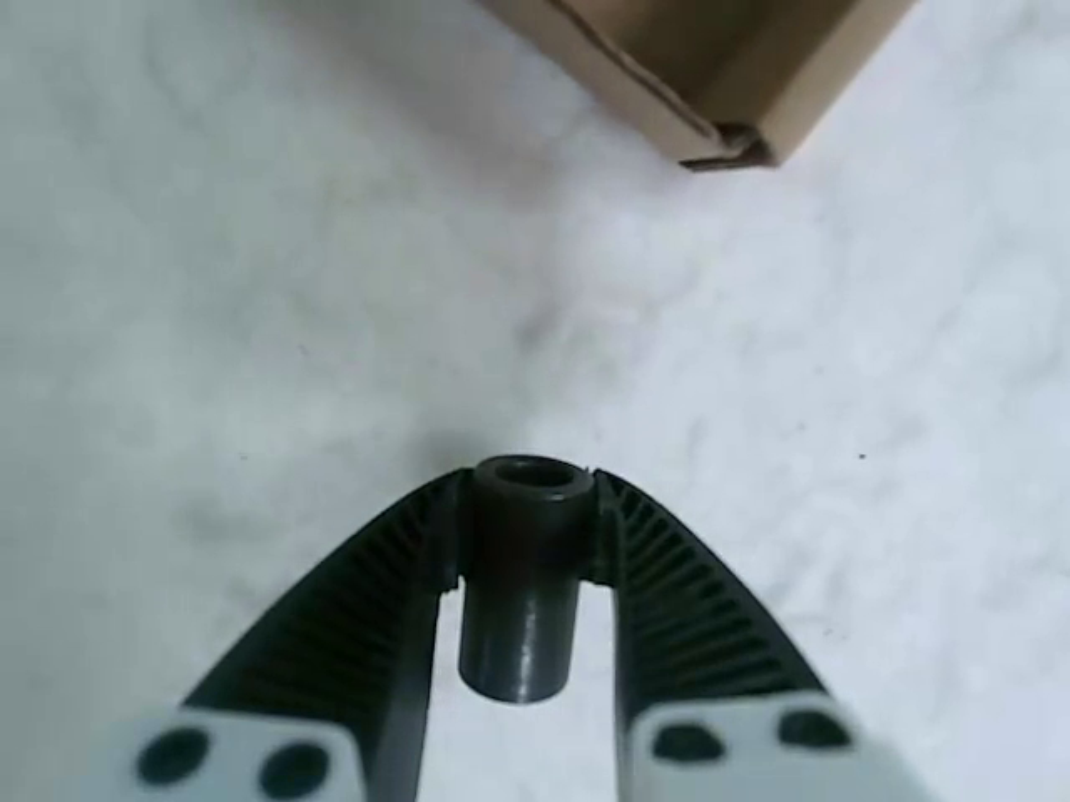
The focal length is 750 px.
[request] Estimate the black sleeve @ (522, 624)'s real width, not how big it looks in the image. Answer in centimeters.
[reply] Roughly 1.9 centimeters.
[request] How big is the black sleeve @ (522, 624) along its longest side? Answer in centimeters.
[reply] close to 4.0 centimeters
